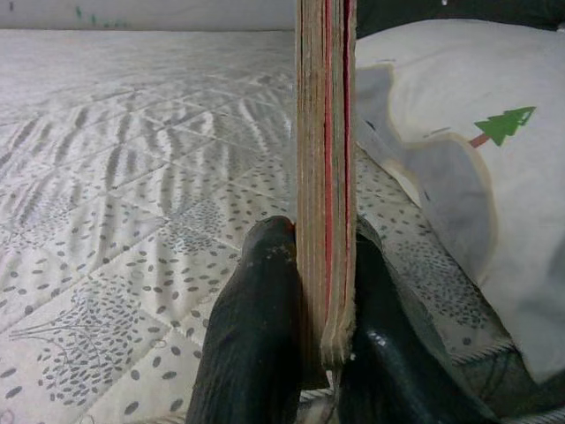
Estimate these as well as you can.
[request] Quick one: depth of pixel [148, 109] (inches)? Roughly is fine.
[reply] 25 in
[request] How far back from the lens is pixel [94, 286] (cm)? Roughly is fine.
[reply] 30 cm
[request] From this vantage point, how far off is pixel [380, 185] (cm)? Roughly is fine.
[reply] 47 cm
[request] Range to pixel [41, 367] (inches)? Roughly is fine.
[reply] 10 in
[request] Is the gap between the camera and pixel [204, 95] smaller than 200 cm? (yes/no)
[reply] yes
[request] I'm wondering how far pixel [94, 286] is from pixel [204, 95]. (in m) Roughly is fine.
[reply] 0.50 m
